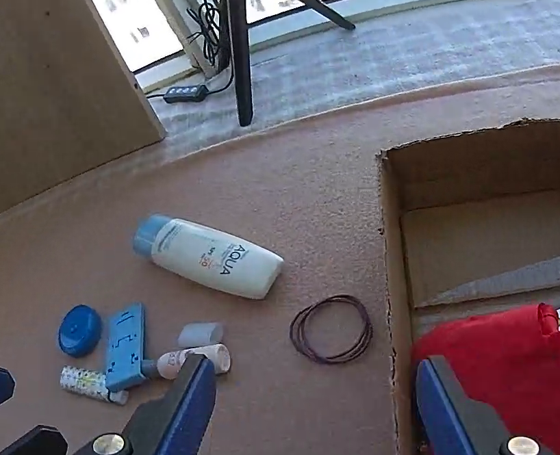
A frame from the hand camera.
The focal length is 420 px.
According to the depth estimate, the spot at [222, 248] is 31.8 centimetres from the camera.
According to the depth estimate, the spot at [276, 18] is 55.1 centimetres from the camera.
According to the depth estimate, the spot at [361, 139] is 35.9 centimetres from the camera.
